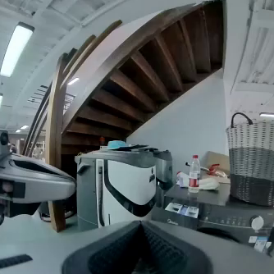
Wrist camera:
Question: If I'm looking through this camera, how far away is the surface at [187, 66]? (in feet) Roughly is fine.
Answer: about 5 ft

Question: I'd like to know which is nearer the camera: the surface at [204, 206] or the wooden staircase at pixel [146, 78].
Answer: the surface at [204, 206]

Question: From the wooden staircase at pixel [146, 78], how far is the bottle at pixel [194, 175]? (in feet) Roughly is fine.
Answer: about 4 ft

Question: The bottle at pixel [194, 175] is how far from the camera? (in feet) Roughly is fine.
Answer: about 2 ft

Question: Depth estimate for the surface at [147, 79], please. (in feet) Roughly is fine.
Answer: about 5 ft

